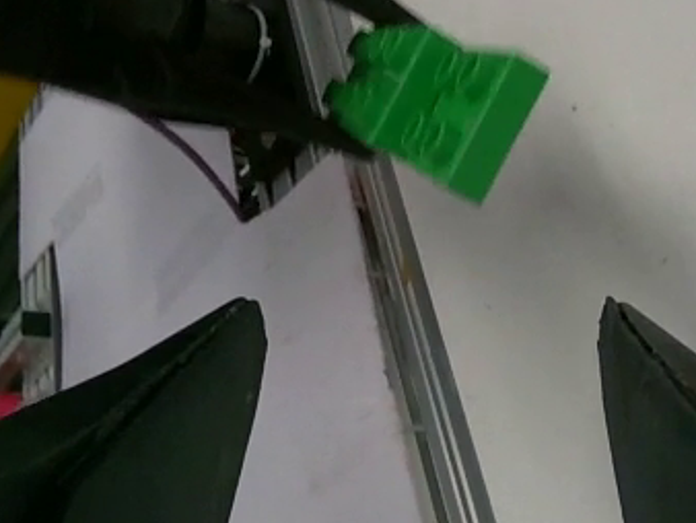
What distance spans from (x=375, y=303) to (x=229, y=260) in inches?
7.25

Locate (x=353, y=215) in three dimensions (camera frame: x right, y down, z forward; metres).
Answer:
(0.004, -0.028, 0.499)

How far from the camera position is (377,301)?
18.52 inches

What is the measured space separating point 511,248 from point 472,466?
0.357 feet

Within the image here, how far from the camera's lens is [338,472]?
1.559 feet

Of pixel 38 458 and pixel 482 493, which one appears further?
pixel 482 493

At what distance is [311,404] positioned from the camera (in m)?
0.506

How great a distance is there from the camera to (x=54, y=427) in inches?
3.64

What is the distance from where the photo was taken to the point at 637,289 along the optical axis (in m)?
0.329

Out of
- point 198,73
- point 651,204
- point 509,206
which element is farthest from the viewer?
point 509,206

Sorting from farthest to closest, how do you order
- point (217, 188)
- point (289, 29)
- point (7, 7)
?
point (217, 188) → point (289, 29) → point (7, 7)

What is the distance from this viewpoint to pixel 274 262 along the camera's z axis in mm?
566

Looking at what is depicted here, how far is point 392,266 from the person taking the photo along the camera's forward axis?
46.7 cm

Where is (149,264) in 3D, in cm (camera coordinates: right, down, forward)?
(-17.2, 0.2, 74.1)

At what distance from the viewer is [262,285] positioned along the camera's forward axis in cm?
57.5

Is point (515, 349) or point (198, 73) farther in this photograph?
point (515, 349)

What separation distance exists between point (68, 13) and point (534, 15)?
26.9 cm

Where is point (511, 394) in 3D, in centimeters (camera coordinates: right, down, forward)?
(7.8, 6.3, 38.0)

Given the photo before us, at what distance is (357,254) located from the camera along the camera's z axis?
48.9 cm

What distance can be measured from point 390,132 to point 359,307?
0.294 m

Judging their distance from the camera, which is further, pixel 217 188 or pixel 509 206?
pixel 217 188

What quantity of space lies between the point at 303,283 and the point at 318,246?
1.06 inches

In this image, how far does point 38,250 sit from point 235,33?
54.2cm
